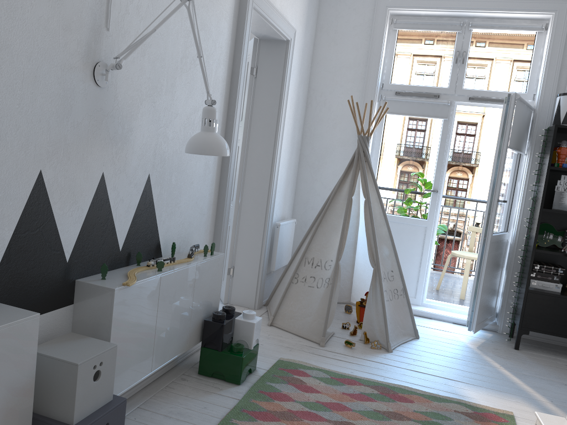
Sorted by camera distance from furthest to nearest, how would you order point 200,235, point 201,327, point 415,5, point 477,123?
point 477,123, point 415,5, point 200,235, point 201,327

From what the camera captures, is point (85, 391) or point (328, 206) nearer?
point (85, 391)

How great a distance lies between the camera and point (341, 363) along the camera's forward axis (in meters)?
2.99

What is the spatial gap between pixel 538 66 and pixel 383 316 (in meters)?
2.42

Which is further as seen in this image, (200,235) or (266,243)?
(266,243)

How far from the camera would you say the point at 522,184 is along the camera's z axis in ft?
13.0

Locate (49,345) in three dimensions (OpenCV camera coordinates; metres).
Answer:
(-0.79, 0.43, 1.65)

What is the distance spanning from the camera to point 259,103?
3.72 m

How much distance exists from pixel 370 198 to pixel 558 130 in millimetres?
1533

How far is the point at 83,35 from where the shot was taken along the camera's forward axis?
171 centimetres

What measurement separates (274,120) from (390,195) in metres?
1.36

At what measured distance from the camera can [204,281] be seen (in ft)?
8.31

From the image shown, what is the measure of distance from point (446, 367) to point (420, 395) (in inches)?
21.5

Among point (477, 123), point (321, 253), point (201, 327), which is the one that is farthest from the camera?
point (477, 123)

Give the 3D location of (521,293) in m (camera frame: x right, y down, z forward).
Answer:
(1.81, 0.58, 3.74)

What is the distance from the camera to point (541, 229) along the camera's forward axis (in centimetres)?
383

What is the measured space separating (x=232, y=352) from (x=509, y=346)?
2.34 meters

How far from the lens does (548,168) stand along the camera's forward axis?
11.6 feet

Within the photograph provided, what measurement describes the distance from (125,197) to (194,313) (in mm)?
727

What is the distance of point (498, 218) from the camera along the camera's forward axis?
377 centimetres

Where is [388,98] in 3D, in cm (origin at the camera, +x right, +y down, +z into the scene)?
(92, -104, 432)

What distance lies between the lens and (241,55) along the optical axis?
9.34ft
